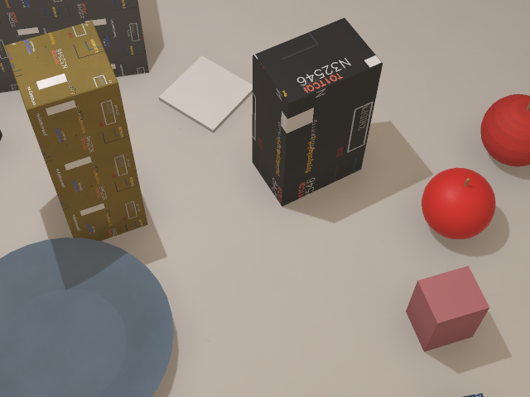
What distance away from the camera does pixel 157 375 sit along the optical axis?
0.699 metres

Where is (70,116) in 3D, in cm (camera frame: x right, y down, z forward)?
(-15.0, -6.4, 63.3)

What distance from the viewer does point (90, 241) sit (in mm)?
767

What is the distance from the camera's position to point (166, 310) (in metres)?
0.731

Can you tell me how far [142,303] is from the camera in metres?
0.746

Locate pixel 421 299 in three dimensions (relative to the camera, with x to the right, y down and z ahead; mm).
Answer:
(136, 88, 708)

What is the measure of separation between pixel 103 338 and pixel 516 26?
59.1 centimetres

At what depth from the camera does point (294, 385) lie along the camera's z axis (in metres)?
0.720

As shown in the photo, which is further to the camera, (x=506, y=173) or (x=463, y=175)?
(x=506, y=173)

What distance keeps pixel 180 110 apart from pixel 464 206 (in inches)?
12.47

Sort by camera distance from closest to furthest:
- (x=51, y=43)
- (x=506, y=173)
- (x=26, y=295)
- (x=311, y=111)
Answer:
1. (x=51, y=43)
2. (x=311, y=111)
3. (x=26, y=295)
4. (x=506, y=173)

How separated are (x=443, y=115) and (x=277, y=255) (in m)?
0.251

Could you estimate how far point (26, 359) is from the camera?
2.380 feet

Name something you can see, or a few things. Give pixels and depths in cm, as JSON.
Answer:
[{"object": "box", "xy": [312, 109], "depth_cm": 70.7}]

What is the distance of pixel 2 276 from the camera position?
75.3 cm

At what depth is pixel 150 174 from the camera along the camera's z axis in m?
0.838

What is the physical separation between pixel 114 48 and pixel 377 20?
309 mm

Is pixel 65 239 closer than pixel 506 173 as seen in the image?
Yes
